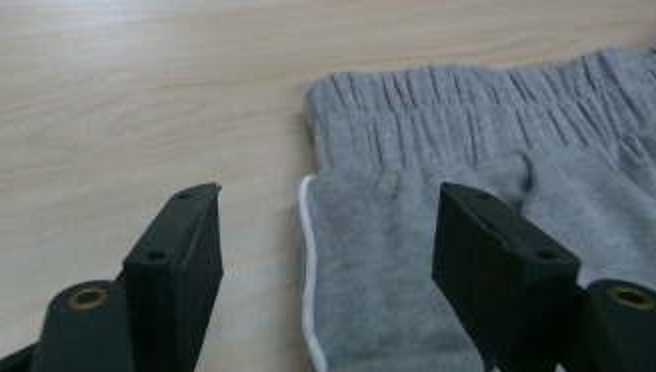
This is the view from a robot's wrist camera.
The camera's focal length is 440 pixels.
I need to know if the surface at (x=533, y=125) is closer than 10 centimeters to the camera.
no
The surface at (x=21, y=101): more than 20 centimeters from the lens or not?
no
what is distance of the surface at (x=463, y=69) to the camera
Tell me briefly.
19.9 centimeters, roughly.
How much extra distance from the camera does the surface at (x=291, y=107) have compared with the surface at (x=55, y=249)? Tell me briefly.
The gap is 4.8 centimeters.
